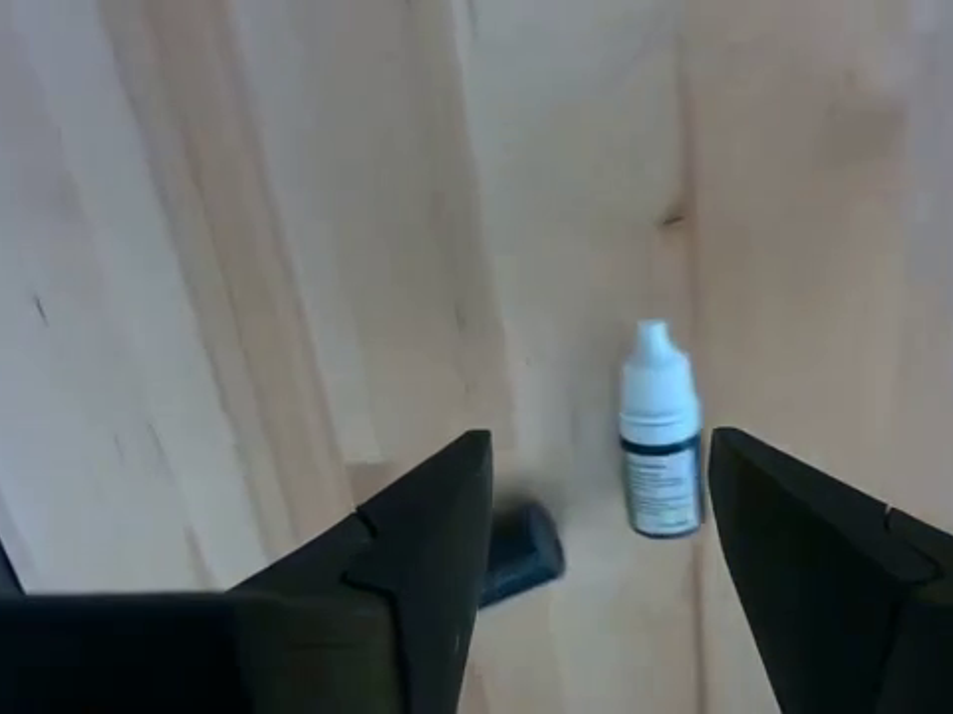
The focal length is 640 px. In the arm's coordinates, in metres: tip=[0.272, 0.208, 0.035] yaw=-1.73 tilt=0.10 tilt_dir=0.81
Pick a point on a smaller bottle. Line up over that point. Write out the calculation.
Smaller bottle: at (662, 425)
Going straight down, the gripper lands at: (619, 397)
Error right in the picture ≈ 0.009 m
Error up in the picture ≈ -0.005 m
Picture right, in the arm's axes = (cos(yaw), sin(yaw)) = (cos(-1.73), sin(-1.73)) = (-0.159, -0.987)
Picture up, in the arm's axes = (-sin(yaw), cos(yaw)) = (0.987, -0.159)
Move = error right × picture right + error up × picture up = 0.009 × (-0.159, -0.987) + (-0.005) × (0.987, -0.159) = (-0.006, -0.008) m
New position = tip + move = (0.272, 0.208) + (-0.006, -0.008) = (0.266, 0.200) m
Length of the move = √((-0.006)² + (-0.008)²) = 0.010 m
Lined up before the move (within 0.02 m)? 0.010 < 0.02, so yes
